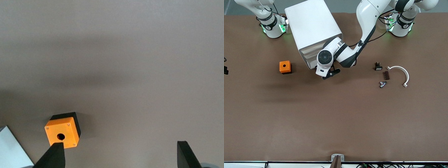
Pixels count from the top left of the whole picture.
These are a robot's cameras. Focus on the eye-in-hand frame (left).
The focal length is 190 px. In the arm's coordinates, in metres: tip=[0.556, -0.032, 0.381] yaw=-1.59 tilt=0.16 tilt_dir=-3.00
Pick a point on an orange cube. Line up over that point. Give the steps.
Orange cube: pixel (63, 132)
Where the gripper would land: (124, 58)
Gap right in the image ≈ -0.170 m
Gap up in the image ≈ -0.187 m
Image right, in the arm's axes = (cos(yaw), sin(yaw)) = (cos(-1.59), sin(-1.59)) = (-0.019, -1.000)
Image up, in the arm's axes = (-sin(yaw), cos(yaw)) = (1.000, -0.019)
Move = gap right * image right + gap up * image up = -0.170 * (-0.019, -1.000) + (-0.187) * (1.000, -0.019) = (-0.184, 0.174) m
Goal = tip + move = (0.556, -0.032) + (-0.184, 0.174) = (0.372, 0.142) m
Length of the move = sqrt((-0.184)^2 + 0.174^2) = 0.253 m
Already lined up (within 0.02 m)? 0.253 >= 0.02, so no
